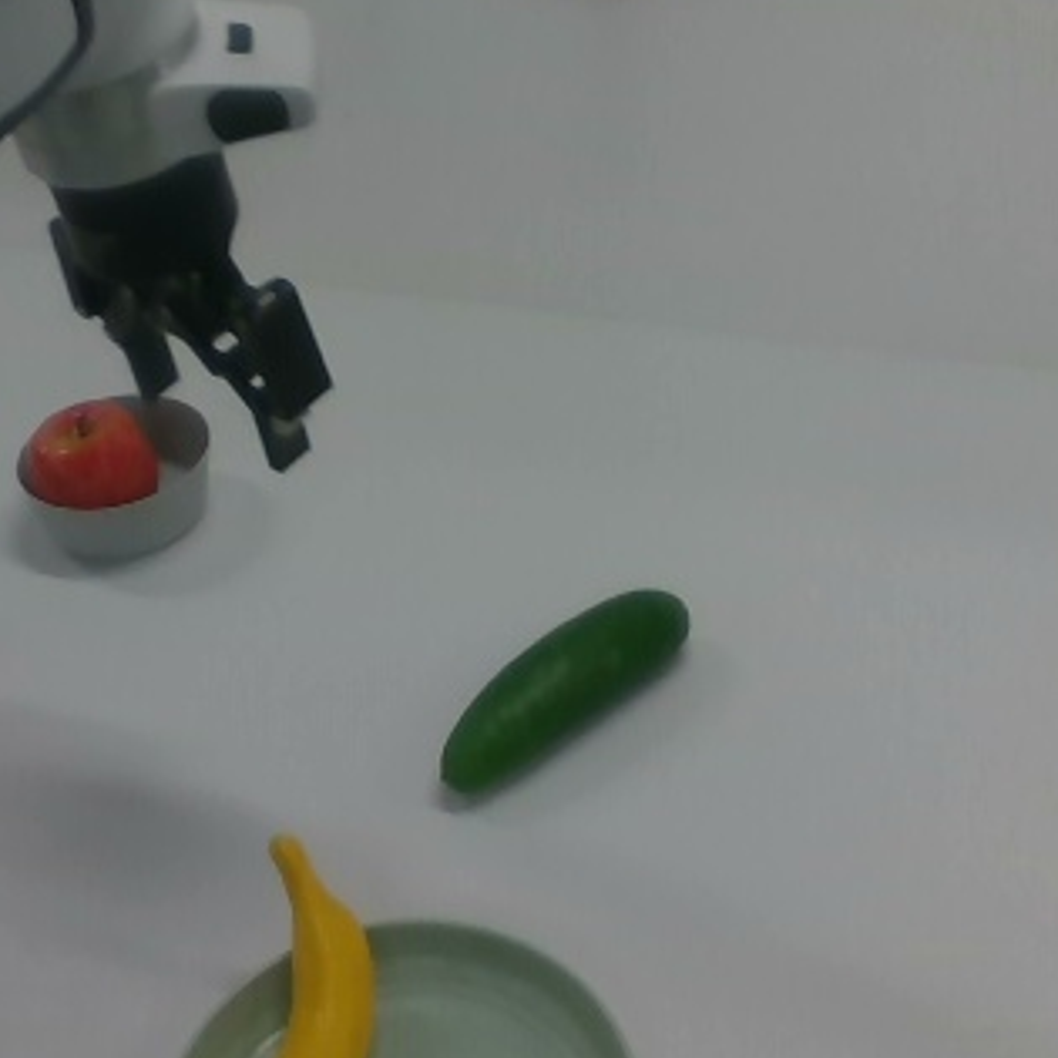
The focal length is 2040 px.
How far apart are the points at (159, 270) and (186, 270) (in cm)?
1.2
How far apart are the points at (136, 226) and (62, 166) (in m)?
0.042
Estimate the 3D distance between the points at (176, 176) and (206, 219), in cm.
2.6
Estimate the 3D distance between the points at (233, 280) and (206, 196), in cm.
4.3
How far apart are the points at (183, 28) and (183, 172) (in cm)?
6.2
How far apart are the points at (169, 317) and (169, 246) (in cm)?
4.5
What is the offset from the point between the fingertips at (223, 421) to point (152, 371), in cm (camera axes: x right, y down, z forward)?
-3.4, -2.4, 1.8
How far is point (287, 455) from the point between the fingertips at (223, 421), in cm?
5.6
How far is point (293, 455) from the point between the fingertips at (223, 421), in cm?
5.8
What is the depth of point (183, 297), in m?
0.877
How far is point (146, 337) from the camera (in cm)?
96.1
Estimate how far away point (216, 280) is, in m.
0.863
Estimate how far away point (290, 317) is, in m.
0.856
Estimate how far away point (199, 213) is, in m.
0.842
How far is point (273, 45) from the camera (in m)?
0.812
